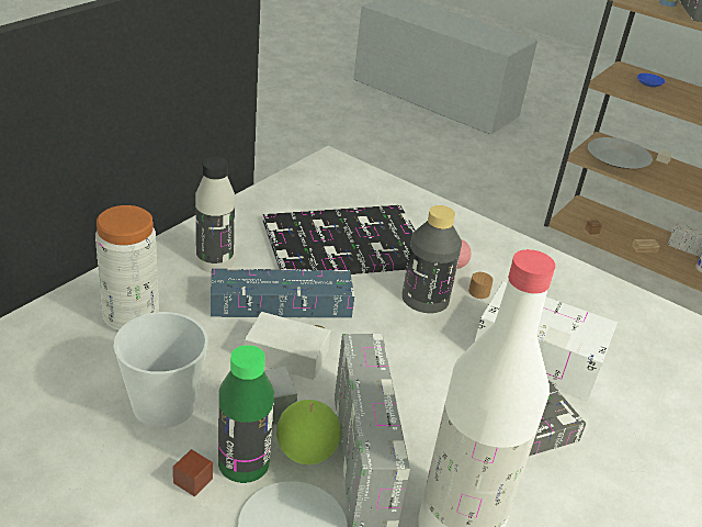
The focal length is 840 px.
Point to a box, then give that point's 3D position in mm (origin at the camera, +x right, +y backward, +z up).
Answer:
(290, 344), at (-66, -906, -87)

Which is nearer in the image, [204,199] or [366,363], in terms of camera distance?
[366,363]

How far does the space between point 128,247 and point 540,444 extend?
0.47m

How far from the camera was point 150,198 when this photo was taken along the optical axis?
51.43 inches

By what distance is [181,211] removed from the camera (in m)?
1.38

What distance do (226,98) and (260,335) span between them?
1.861ft

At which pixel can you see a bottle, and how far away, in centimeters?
(432,262), 98.0 centimeters

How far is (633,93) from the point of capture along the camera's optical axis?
2560 mm

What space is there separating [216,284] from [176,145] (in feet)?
1.34

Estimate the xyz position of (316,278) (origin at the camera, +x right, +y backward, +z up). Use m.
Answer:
(-0.041, -1.001, -0.018)

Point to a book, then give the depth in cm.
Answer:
[341, 239], 111.4 cm

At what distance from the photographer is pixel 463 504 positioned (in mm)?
703

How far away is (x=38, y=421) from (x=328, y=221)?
1.568 feet

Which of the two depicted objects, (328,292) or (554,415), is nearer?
(554,415)

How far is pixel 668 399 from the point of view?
0.94m

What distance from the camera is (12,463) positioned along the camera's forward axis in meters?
0.78

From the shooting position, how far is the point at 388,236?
44.55 inches

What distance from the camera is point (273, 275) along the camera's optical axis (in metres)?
1.00

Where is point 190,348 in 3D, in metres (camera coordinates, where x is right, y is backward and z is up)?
(-0.163, -0.850, -0.086)
